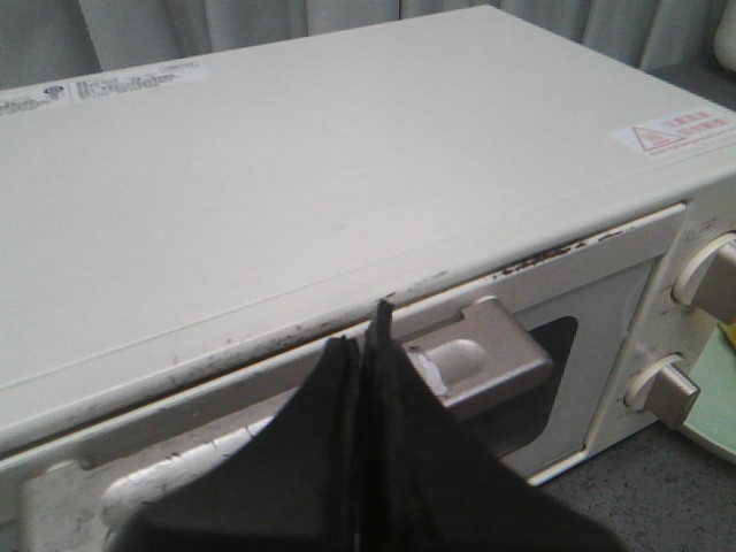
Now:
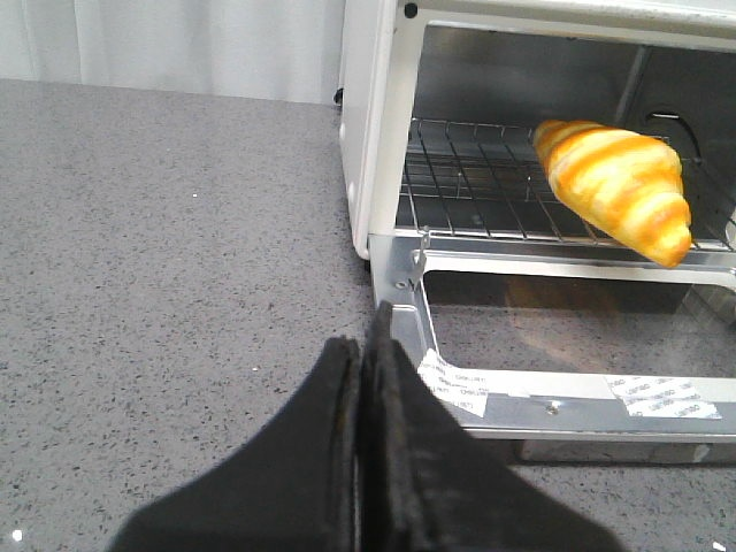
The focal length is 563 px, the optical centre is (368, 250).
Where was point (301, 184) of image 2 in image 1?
out of view
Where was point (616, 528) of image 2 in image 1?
out of view
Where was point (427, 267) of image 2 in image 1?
out of view
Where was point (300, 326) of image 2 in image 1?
out of view
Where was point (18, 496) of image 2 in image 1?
out of view
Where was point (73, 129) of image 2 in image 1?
out of view
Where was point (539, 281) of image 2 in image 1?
out of view
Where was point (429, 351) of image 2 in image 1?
out of view
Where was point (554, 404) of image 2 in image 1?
out of view
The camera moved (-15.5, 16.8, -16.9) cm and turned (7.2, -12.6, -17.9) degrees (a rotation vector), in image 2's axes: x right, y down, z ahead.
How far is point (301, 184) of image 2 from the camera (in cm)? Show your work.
Same point in image 1: out of view, so can't triangulate
Depth by eye ≈ 53.3 cm
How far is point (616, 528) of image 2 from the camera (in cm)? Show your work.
Same point in image 1: out of view, so can't triangulate
Depth by eye ≈ 26.6 cm
